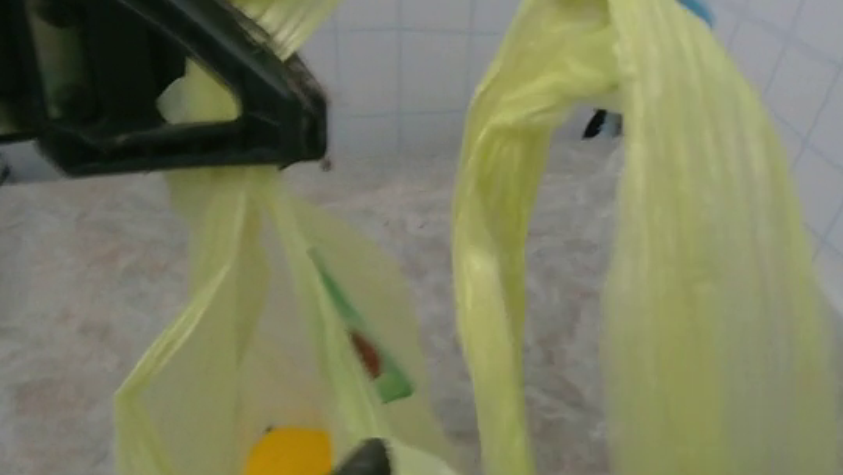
1. How far does the camera sit from the bag at (715,367), in inches?
Roughly 3.0 inches.
2. Estimate the left/right move needed to align the gripper with the bag at (715,367). Use inches.
Right: 1.0 inches.
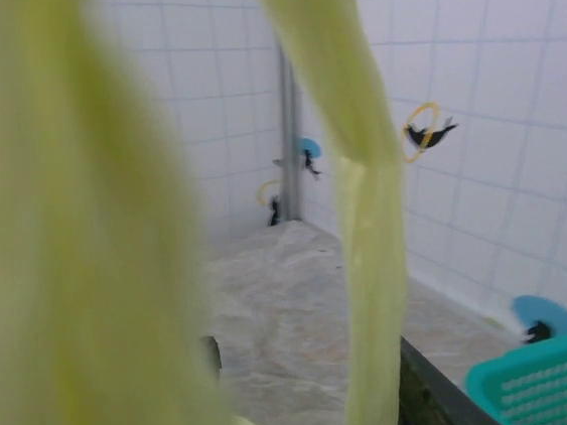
3. How far does the camera sit from the teal basket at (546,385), in inches?
Roughly 13.9 inches.
4. Estimate the left/right move needed to align the gripper with the teal basket. Use inches.
Right: 8.9 inches.
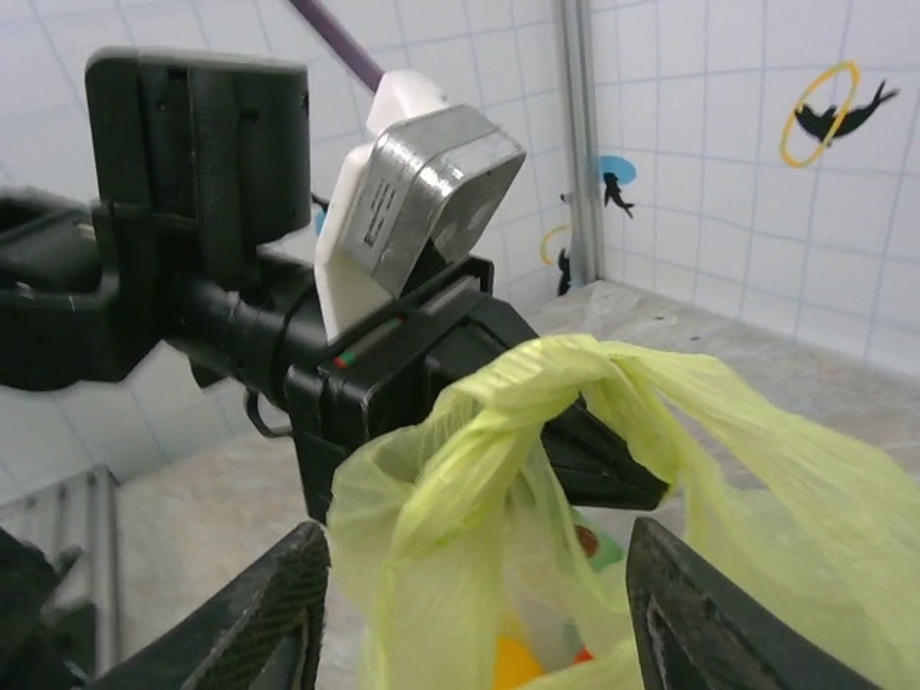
5. How far does the camera sit from the bag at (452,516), in inches?
Roughly 5.2 inches.
6. Estimate the left/right move needed to align the gripper with the bag. Use inches.
Left: 0.2 inches.
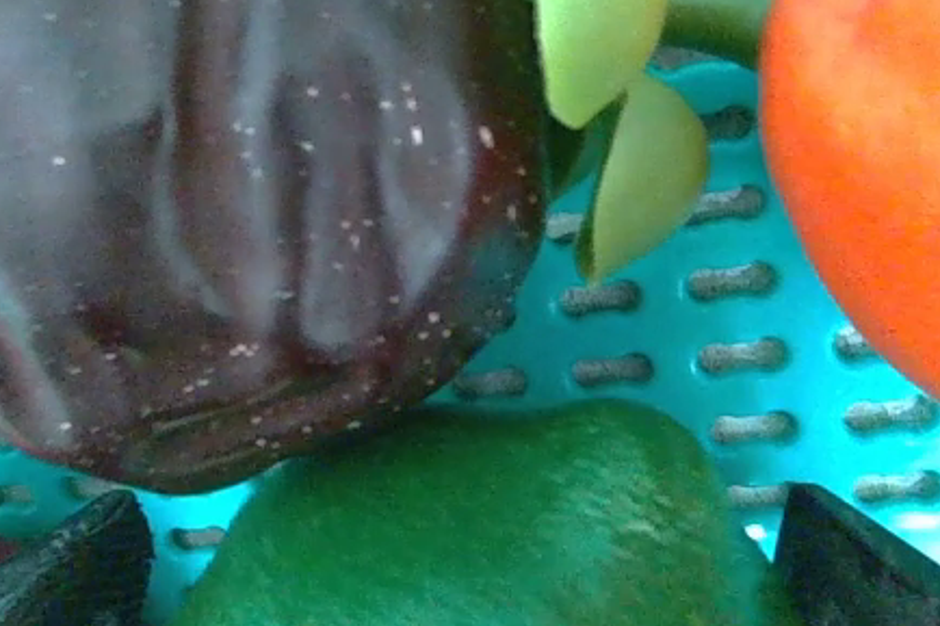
7. How far does the camera sit from the green fruit at (536,577), in inches?
Roughly 2.6 inches.
8. Estimate the left/right move needed to align the gripper with the green fruit at (536,577). Use inches.
Right: 0.2 inches.
